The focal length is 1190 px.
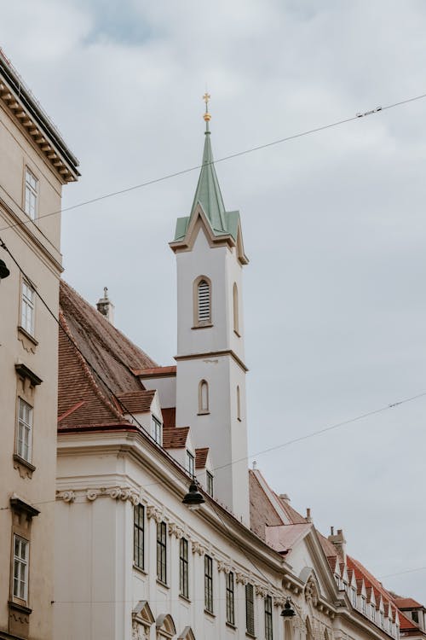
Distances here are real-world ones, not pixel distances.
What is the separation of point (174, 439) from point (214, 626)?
7.12 m

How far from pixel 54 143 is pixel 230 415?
17456 mm

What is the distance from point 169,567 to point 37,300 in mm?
11428

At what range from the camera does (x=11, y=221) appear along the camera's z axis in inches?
1171

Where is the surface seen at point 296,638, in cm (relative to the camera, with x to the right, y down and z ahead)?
(377, 1445, 5412)

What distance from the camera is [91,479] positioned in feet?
114

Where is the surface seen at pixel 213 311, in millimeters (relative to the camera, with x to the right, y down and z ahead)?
(17, -359, 47875)

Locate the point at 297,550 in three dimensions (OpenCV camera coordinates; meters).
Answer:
(3.94, 10.70, 55.34)

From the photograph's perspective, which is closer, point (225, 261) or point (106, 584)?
point (106, 584)

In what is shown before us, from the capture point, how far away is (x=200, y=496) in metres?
32.2

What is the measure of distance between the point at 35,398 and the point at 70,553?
582 centimetres

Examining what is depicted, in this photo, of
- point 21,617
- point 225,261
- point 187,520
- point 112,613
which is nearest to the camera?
point 21,617

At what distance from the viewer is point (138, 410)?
3791 cm

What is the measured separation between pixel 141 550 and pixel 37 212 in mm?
10784

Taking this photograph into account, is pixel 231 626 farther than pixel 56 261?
Yes

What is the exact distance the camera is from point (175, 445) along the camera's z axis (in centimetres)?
4075

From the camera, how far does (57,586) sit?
33500 millimetres

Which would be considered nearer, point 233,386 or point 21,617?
point 21,617

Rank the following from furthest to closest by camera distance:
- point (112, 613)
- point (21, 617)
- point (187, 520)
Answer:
point (187, 520)
point (112, 613)
point (21, 617)

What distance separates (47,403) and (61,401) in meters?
5.22

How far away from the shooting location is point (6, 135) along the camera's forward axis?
98.6ft

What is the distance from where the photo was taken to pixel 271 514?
58281mm

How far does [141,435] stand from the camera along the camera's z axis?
35.1 meters
